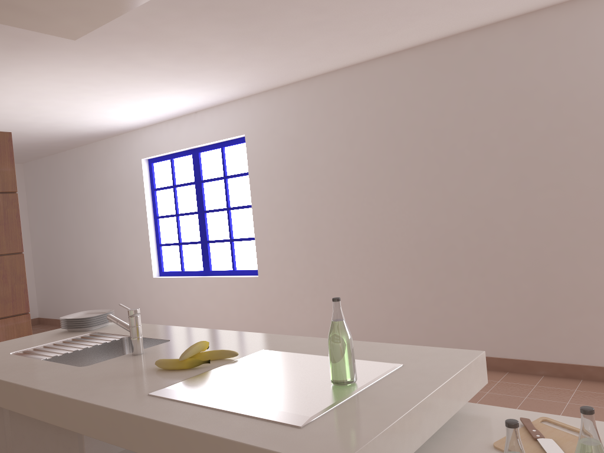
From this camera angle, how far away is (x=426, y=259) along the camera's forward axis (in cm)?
414

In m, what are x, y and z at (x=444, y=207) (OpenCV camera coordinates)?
(1.09, -0.14, 4.02)

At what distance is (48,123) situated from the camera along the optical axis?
5509mm

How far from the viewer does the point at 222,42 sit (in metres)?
3.56

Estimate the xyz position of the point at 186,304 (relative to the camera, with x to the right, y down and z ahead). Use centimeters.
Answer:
(-132, 89, 596)

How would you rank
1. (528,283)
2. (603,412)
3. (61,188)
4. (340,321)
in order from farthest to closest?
(61,188), (528,283), (603,412), (340,321)

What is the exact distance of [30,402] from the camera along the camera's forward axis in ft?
5.50

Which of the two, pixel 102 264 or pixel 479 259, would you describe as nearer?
pixel 479 259

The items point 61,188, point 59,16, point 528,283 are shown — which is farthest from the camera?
point 61,188

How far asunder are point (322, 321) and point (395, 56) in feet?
7.81

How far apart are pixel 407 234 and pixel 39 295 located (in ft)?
20.7

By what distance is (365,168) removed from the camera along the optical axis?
441 centimetres

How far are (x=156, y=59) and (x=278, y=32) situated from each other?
965 millimetres

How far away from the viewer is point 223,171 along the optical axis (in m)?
5.58

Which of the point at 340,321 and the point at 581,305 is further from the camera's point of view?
the point at 581,305

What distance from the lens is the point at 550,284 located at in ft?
11.8

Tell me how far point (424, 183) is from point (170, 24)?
2.18 meters

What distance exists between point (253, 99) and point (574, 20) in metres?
2.83

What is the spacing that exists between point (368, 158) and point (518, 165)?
1.21m

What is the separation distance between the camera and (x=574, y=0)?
339cm

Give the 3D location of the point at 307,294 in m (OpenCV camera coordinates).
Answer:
(0.05, 0.63, 4.89)

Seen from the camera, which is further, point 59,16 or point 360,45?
point 360,45

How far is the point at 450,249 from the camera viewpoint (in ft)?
13.2
